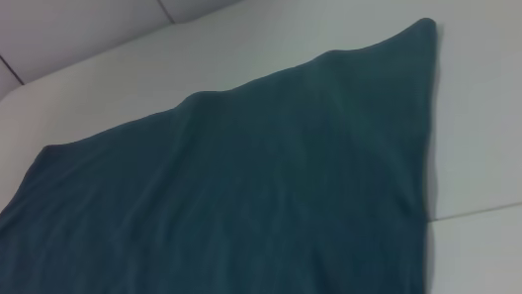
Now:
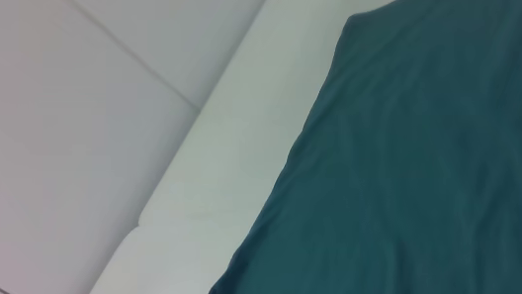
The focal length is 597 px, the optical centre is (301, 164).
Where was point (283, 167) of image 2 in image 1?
out of view
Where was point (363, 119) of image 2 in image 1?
[28, 243]
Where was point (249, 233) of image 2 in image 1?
out of view
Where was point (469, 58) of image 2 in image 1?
[125, 195]
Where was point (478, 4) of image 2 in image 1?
[145, 150]
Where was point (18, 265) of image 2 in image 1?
out of view
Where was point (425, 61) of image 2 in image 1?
[93, 194]
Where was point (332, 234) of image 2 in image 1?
out of view
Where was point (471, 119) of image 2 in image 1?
[110, 247]
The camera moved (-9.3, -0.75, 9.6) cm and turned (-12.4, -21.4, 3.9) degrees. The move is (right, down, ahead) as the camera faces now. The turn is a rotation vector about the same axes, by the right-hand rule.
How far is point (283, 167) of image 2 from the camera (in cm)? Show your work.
In image 1: out of view, so can't triangulate
Depth by eye ≈ 63.4 cm
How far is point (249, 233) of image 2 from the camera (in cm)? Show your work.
In image 1: out of view, so can't triangulate
Depth by eye ≈ 59.2 cm
